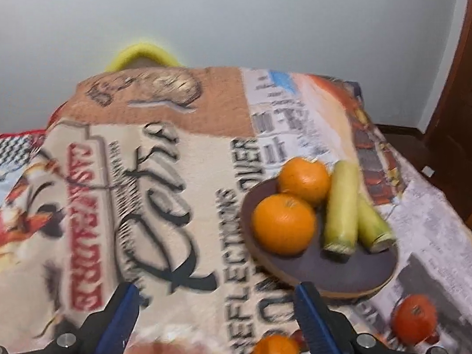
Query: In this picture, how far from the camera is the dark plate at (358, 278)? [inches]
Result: The camera is 9.9in from the dark plate at (358, 278).
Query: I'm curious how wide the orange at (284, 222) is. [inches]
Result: That'd be about 2.4in.
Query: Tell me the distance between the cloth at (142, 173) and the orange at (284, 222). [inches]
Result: I'd say 7.3in.
